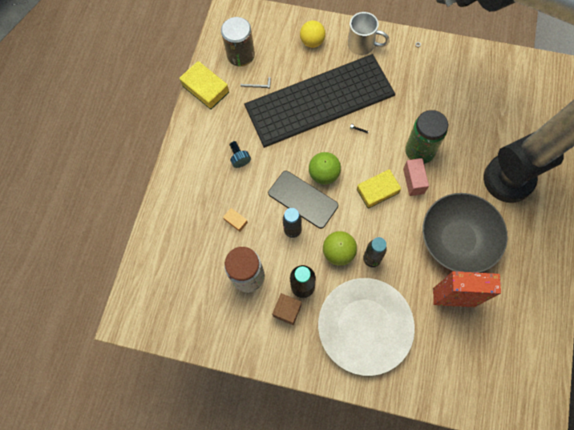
Operator: Checking: how far is the can at 238,41 from my camera right now?
A) 1.30 m
B) 0.36 m
C) 0.69 m
Robot: A
Operator: So how far away from us is the block at 415,177 in this picture?
A) 0.34 m
B) 2.35 m
C) 0.64 m
D) 1.23 m
Robot: D
Operator: Depth to pixel 370,94, please.
A) 6.26 m
B) 2.90 m
C) 1.34 m
Robot: C
Operator: What's the distance to the jar at 244,269 from the camera position?
A) 1.77 m
B) 1.09 m
C) 2.85 m
Robot: B
